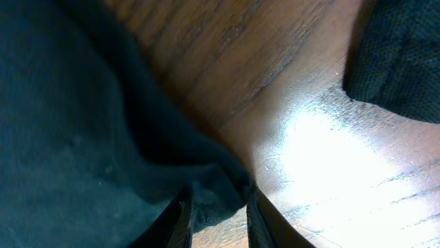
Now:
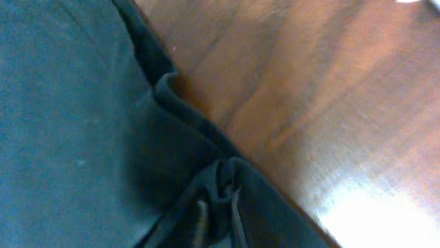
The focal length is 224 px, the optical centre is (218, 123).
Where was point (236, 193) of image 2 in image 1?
on the gripper
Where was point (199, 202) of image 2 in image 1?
on the gripper
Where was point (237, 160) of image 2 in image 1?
moved
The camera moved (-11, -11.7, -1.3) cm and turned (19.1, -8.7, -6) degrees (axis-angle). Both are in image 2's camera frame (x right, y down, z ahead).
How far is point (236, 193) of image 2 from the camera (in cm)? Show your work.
In image 1: it moves with the camera, so can't triangulate
Depth ≈ 8.7 cm
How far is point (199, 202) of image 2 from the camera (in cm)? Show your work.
In image 1: it moves with the camera, so can't triangulate
Depth ≈ 8.0 cm
